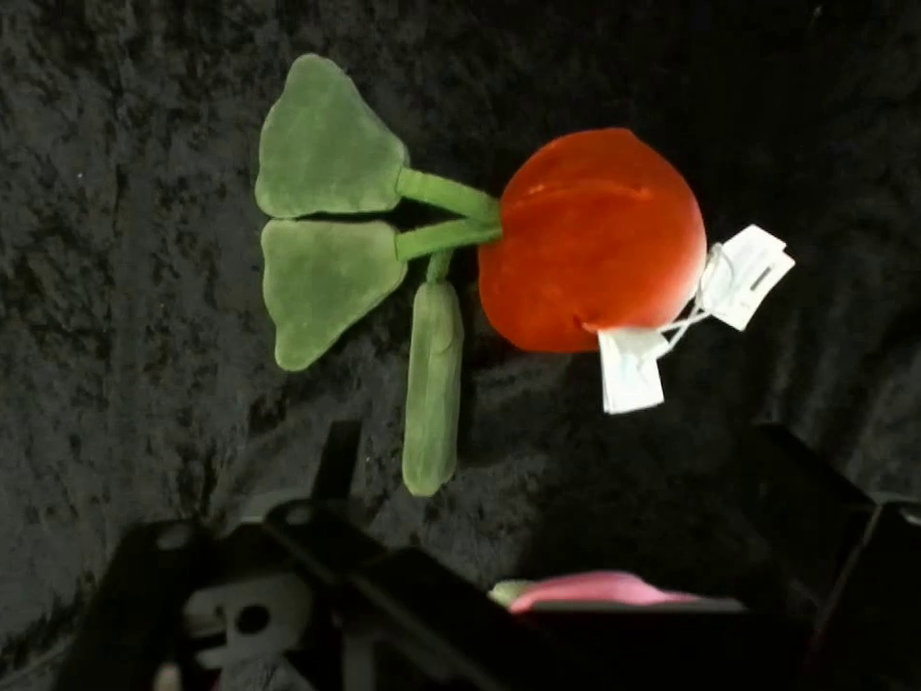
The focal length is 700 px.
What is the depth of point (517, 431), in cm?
30.7
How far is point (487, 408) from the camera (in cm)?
30.8
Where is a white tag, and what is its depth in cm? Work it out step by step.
Position in the image: (630, 348)
Edges: (632, 329), (639, 409)
Span in pixels = sqrt((639 - 632)^2 + (409 - 329)^2) = 80 px
Real span ≈ 2.6 cm
Distance = focal length * real span / span in pixels = 700 * 2.6 / 80 = 22.8 cm
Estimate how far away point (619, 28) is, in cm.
27.3
